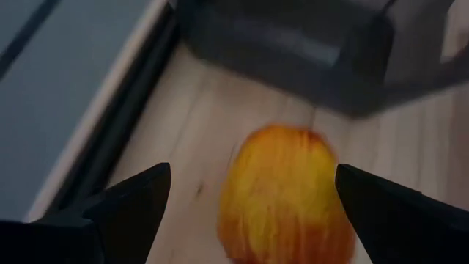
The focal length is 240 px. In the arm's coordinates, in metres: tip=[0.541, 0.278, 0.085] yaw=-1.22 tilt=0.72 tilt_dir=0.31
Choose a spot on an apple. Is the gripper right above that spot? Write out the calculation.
Apple: at (282, 194)
Spot straight below the gripper: (257, 176)
Error right in the image: about 0.011 m
Error up in the image: about -0.008 m
Image right, in the arm's axes = (cos(yaw), sin(yaw)) = (cos(-1.22), sin(-1.22)) = (0.344, -0.939)
Image up, in the arm's axes = (-sin(yaw), cos(yaw)) = (0.939, 0.344)
Move = error right * image right + error up * image up = 0.011 * (0.344, -0.939) + (-0.008) * (0.939, 0.344) = (-0.004, -0.013) m
Target = tip + move = (0.541, 0.278) + (-0.004, -0.013) = (0.537, 0.265) m
Length of the move = sqrt((-0.004)^2 + (-0.013)^2) = 0.014 m
Lined up (within 0.02 m)? 0.014 < 0.02, so yes
